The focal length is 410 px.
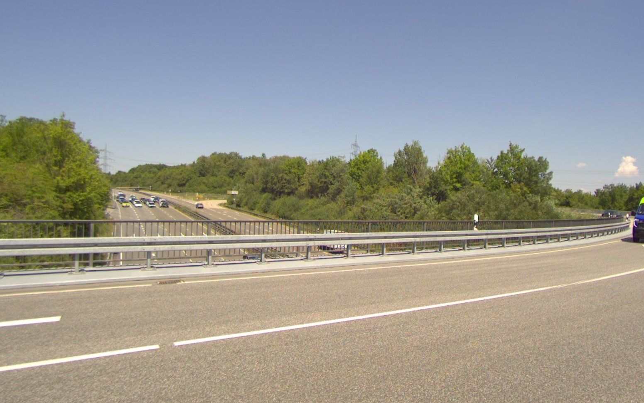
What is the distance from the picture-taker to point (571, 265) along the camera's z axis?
10.9 meters

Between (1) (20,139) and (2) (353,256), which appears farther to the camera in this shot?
(1) (20,139)

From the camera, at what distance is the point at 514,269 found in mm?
9937

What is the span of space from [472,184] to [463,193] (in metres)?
2.21

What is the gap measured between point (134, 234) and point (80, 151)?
27.7 m

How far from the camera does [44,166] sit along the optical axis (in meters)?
32.4

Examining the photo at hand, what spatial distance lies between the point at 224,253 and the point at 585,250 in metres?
13.1

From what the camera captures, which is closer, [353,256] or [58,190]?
[353,256]

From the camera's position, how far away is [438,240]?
13882 mm

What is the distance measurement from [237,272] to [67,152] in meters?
30.3

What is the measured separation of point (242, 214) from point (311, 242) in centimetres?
222

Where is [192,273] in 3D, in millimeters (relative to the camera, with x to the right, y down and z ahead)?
(-2664, 1428, 8442)

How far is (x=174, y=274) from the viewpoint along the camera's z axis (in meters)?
8.49

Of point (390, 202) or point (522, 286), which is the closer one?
point (522, 286)

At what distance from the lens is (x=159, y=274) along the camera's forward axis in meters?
8.33

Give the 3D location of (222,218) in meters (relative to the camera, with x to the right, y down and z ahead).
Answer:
(-2.48, 0.40, 10.29)

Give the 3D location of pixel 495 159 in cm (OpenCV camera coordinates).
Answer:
(2700, -631, 6317)

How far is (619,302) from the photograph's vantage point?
21.6 ft

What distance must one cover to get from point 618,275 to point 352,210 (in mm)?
69054

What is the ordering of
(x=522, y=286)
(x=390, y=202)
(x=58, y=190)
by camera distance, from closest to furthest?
(x=522, y=286), (x=58, y=190), (x=390, y=202)

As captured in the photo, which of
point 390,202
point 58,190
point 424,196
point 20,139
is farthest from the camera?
point 390,202

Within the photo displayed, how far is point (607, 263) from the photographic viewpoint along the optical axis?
37.6 ft

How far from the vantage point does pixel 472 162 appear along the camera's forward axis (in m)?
70.9
